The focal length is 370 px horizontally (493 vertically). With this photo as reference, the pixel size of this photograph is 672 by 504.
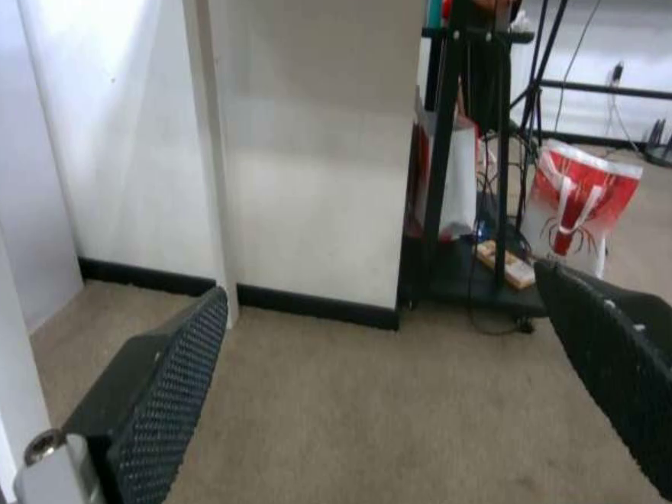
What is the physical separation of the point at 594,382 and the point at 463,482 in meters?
0.687

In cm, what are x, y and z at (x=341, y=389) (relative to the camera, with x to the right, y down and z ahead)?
(1.3, 23.3, 83.7)

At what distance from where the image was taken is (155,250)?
1.037 m

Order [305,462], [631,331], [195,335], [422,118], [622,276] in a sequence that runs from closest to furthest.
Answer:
1. [631,331]
2. [195,335]
3. [305,462]
4. [422,118]
5. [622,276]

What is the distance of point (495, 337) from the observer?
994 mm

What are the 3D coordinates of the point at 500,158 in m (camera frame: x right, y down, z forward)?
(0.418, -0.177, 0.931)

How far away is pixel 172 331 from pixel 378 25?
30.23 inches

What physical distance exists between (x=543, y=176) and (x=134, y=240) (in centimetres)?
129.7

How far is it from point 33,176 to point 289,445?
77.4 centimetres

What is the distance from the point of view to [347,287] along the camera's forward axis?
3.226 feet

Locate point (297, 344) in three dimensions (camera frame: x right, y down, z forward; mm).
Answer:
(-96, 176, 936)

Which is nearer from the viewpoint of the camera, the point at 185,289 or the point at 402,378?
the point at 402,378

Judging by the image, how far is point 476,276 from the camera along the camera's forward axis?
3.518 ft

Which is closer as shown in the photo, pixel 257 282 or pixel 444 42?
pixel 444 42

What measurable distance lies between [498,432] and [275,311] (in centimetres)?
59.4

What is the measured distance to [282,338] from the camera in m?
0.953

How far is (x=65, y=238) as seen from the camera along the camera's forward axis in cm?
99.7

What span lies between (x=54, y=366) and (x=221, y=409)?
1.336 feet

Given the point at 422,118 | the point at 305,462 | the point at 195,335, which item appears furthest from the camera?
the point at 422,118

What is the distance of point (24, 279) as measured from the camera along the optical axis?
0.891 m

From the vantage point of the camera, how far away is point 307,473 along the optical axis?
0.682 m

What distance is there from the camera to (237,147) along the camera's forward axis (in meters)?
0.893

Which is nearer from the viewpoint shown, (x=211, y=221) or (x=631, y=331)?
(x=631, y=331)
